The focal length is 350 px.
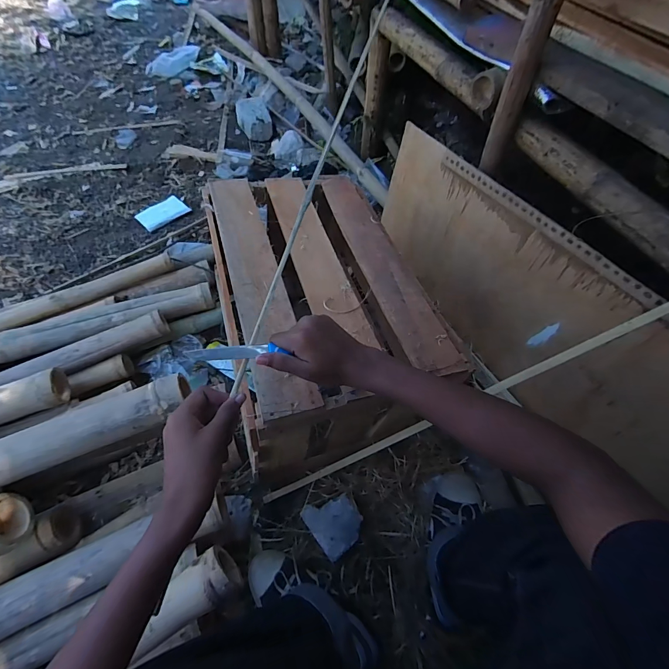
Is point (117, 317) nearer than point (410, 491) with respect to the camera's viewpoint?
No

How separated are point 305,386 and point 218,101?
187.4cm

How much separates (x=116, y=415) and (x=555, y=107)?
0.941 m

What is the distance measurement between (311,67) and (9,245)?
1.581 metres

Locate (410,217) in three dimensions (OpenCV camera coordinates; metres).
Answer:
(0.213, -0.330, 0.972)

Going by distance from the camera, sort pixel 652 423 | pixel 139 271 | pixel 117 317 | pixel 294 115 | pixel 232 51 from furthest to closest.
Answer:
pixel 232 51 → pixel 294 115 → pixel 139 271 → pixel 117 317 → pixel 652 423

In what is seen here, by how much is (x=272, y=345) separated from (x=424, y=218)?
68.6 centimetres

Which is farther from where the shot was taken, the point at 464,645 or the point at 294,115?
the point at 294,115

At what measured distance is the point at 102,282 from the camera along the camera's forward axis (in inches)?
38.99

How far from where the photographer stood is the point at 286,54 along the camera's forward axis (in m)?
1.965

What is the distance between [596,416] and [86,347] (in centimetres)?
113.1

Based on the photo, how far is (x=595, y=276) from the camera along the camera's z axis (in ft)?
1.946

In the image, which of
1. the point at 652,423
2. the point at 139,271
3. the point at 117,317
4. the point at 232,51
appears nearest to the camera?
the point at 652,423

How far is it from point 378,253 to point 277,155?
3.337 ft

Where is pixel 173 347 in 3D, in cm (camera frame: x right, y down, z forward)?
(-45.0, 3.5, 96.9)

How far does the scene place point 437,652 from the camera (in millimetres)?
650

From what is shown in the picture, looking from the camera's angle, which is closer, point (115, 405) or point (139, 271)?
point (115, 405)

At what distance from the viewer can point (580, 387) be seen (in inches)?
26.20

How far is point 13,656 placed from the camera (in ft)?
1.607

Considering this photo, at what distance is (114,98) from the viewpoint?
180.1 cm

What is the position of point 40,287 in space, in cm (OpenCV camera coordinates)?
(-96.0, -15.4, 112.8)

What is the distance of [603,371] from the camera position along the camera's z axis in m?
0.624

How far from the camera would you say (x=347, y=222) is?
735mm
